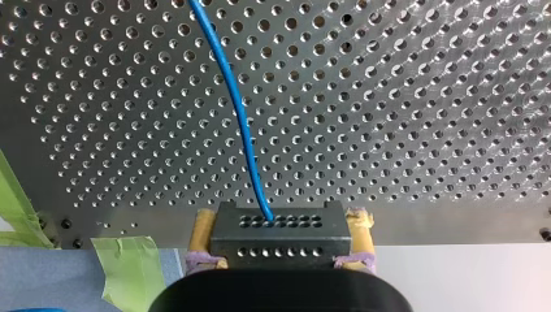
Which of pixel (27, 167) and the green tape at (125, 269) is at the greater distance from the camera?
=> green tape at (125, 269)
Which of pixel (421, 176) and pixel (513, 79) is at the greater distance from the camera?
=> pixel (421, 176)
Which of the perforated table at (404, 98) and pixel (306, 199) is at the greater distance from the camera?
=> pixel (306, 199)
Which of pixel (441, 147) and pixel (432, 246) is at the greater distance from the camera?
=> pixel (432, 246)
